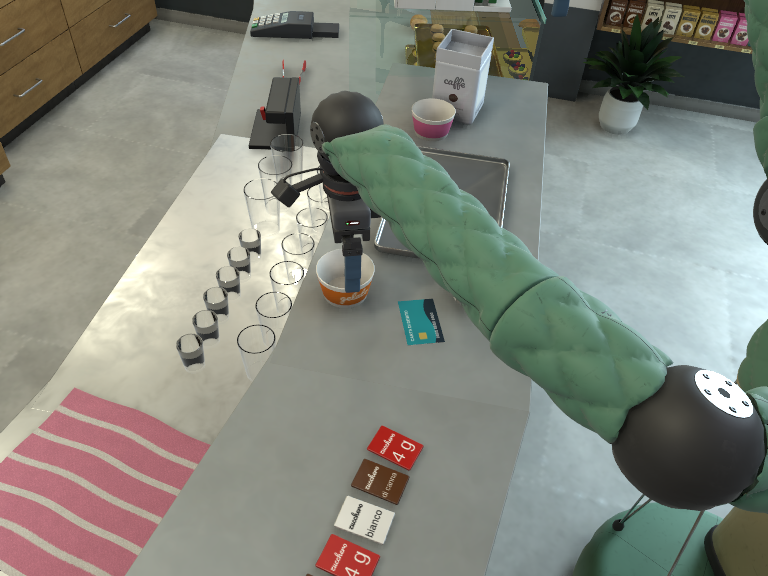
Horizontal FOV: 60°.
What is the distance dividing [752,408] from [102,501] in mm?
915

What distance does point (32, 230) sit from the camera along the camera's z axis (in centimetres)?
274.6

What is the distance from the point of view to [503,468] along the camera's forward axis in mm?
809

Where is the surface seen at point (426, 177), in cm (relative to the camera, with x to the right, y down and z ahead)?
(4.4, -11.4, 68.8)

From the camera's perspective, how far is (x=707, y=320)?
254.1 cm

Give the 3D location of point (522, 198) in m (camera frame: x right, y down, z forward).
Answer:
(0.247, -0.160, 1.189)

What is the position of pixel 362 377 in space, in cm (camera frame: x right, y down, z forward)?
(-2.9, 12.0, 89.6)

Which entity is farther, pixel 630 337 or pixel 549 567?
pixel 549 567

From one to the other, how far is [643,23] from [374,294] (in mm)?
2883

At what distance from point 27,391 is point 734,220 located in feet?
9.584

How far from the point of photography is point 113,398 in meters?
1.165

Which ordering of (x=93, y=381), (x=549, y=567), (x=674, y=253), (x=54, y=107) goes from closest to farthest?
(x=93, y=381)
(x=549, y=567)
(x=674, y=253)
(x=54, y=107)

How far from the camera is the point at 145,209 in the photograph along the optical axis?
2.870m

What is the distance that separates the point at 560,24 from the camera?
134.08 inches

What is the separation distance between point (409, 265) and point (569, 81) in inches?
115.05

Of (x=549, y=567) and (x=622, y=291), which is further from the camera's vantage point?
(x=622, y=291)

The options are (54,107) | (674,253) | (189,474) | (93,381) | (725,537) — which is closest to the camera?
(189,474)

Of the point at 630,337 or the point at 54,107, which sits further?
the point at 54,107

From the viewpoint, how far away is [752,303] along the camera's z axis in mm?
2616

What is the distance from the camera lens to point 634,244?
2.838 m

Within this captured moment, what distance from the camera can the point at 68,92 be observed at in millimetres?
3487

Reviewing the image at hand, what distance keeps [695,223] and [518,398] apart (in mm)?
2435

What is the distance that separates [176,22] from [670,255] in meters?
3.221
